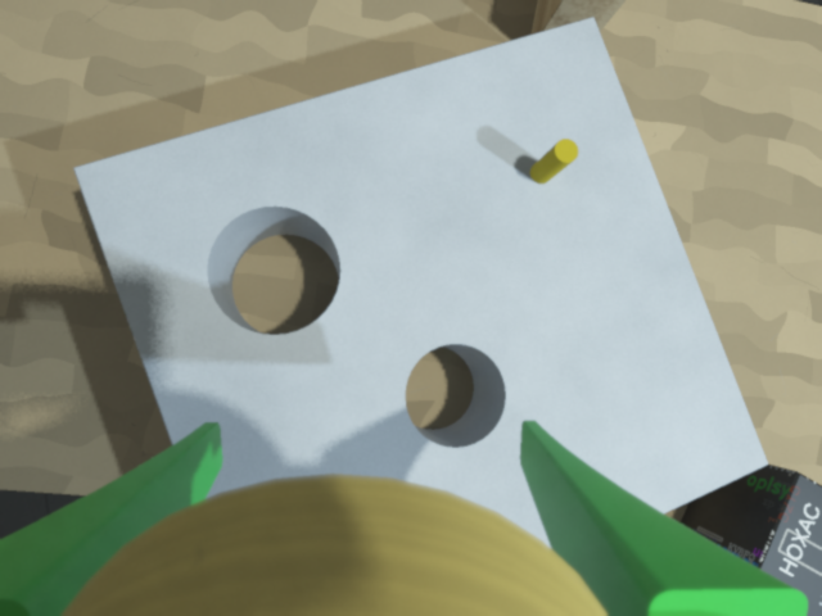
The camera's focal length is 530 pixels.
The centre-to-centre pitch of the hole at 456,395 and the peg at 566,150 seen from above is 8 centimetres.
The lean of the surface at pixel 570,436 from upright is 90 degrees.
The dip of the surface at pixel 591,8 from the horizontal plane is 90 degrees.
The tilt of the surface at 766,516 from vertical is 0 degrees.
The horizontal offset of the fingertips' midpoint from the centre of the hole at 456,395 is 3 centimetres.
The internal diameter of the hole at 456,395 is 3 centimetres.
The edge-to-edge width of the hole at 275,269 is 4 centimetres.
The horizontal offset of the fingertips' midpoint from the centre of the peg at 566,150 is 10 centimetres.
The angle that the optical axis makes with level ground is 81 degrees.
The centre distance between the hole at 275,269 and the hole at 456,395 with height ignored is 7 centimetres.
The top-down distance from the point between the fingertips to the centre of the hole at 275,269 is 6 centimetres.
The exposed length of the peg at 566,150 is 2 centimetres.
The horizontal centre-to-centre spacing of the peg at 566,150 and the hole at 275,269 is 10 centimetres.
